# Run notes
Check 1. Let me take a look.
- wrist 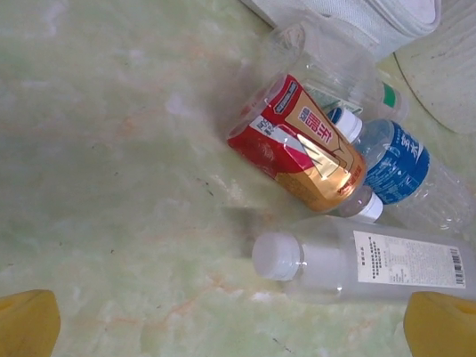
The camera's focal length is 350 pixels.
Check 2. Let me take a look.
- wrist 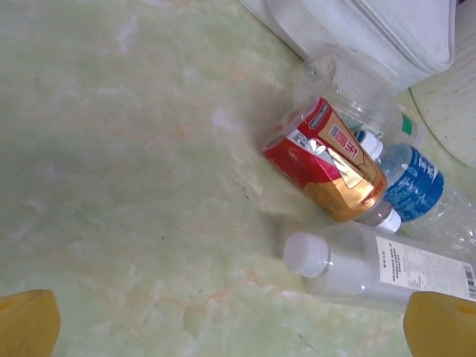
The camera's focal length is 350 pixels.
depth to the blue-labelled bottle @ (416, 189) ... 12.3 inches
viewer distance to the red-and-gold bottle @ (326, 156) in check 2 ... 10.4 inches
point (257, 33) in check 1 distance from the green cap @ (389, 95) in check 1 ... 5.4 inches
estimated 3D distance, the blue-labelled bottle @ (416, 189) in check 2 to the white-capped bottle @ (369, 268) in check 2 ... 4.3 inches
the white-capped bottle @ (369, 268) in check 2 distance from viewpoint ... 9.6 inches
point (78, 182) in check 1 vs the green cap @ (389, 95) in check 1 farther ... the green cap @ (389, 95) in check 1
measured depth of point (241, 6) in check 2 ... 13.9 inches
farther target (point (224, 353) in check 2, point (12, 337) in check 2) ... point (224, 353) in check 2
